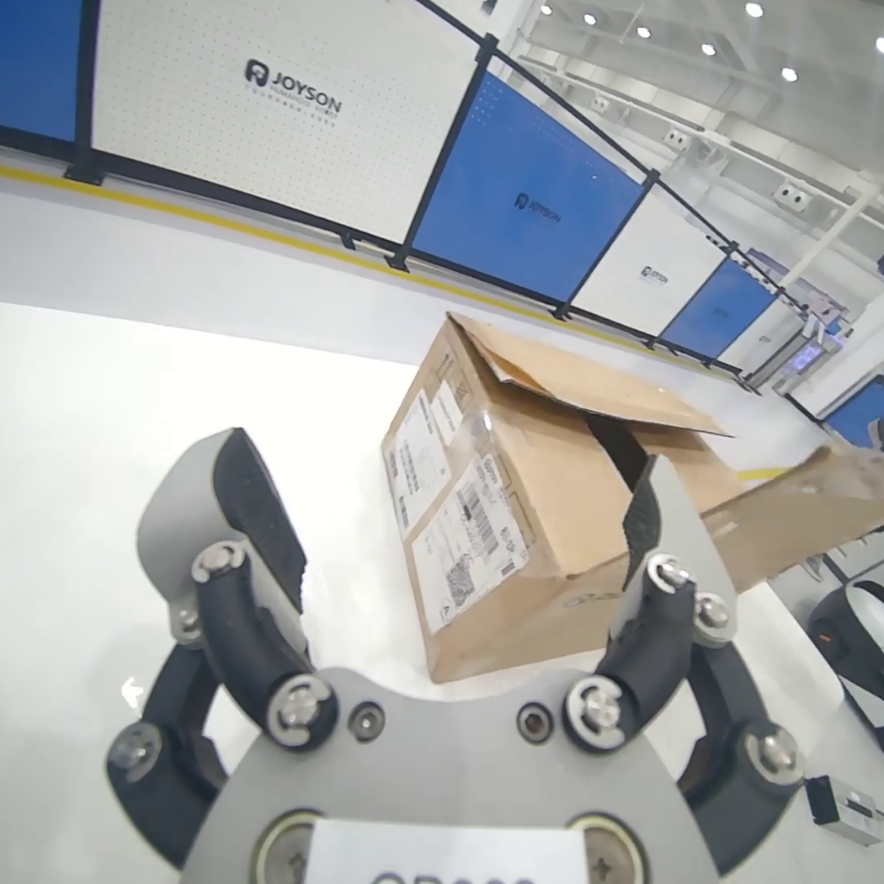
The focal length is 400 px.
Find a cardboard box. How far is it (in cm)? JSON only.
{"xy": [514, 447], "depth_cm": 25.2}
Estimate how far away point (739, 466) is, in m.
2.810
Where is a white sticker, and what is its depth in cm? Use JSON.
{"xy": [470, 545], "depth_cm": 26.5}
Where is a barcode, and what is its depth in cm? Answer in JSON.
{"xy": [470, 499], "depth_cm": 27.1}
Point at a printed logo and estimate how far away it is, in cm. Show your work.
Position in the image: (283, 88)
Edge pixels: (244, 70), (337, 114)
Size in pixels = √((337 − 244)² + (114 − 70)²) = 103 px
Actual size ≈ 41.2 cm
Depth = focal length × actual size / size in pixels = 400 × 41.2 / 103 = 160.0 cm
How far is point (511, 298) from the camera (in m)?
3.136
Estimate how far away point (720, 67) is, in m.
4.477
